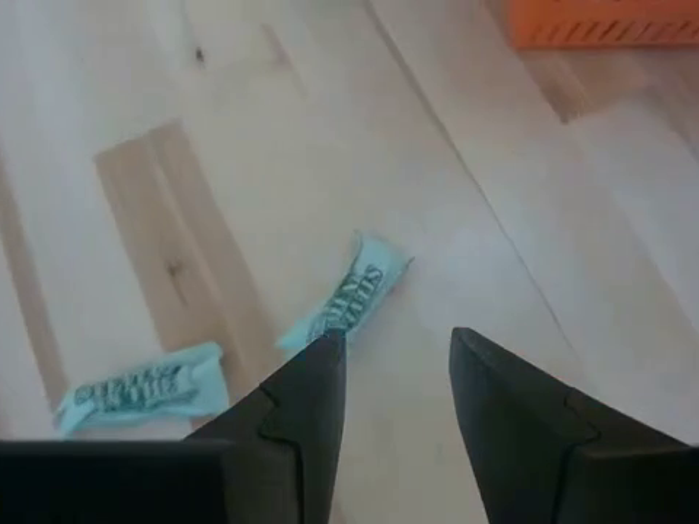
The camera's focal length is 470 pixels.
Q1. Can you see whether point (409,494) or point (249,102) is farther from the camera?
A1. I think point (249,102).

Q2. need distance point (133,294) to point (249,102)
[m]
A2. Straight line: 0.090 m.

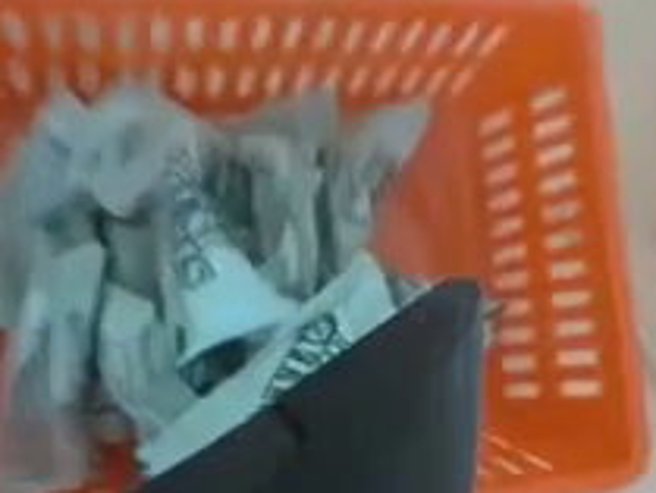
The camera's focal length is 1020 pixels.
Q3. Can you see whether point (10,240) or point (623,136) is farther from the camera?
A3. I think point (623,136).

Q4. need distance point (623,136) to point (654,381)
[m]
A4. Straight line: 0.072 m.

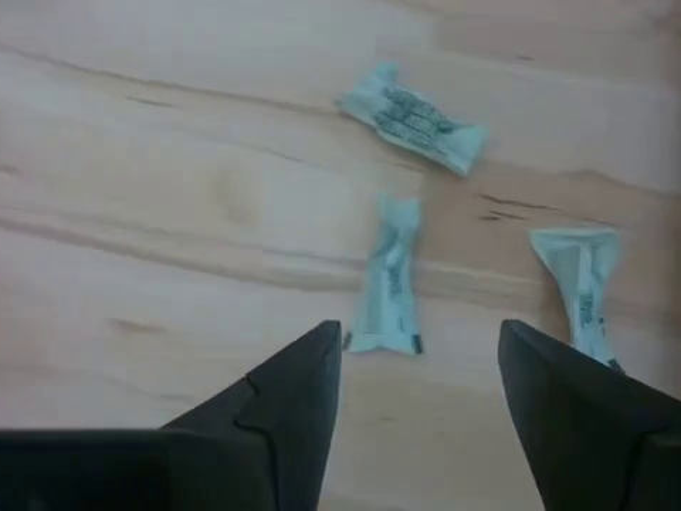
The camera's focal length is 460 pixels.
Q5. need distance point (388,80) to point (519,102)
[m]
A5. Straight line: 0.054 m.

